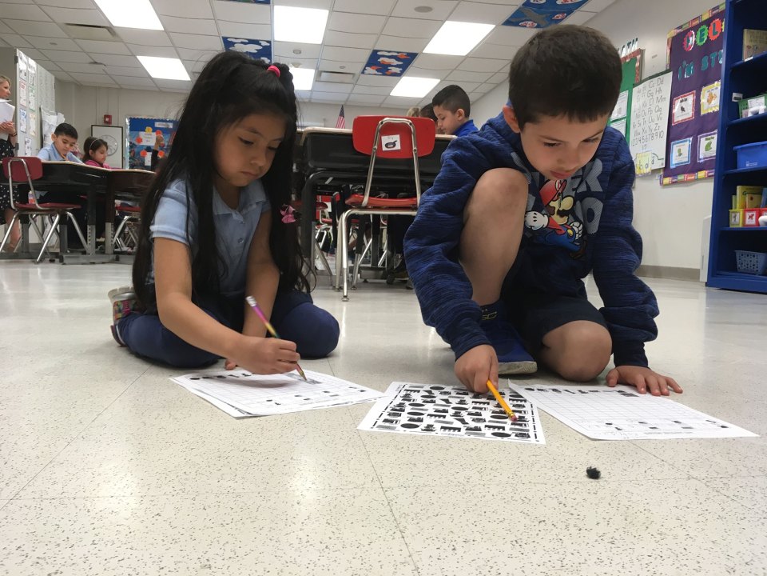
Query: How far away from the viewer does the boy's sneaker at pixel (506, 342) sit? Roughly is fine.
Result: roughly 4 ft
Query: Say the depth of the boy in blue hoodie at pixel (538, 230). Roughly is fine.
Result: roughly 4 ft
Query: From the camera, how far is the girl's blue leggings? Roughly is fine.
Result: roughly 5 ft
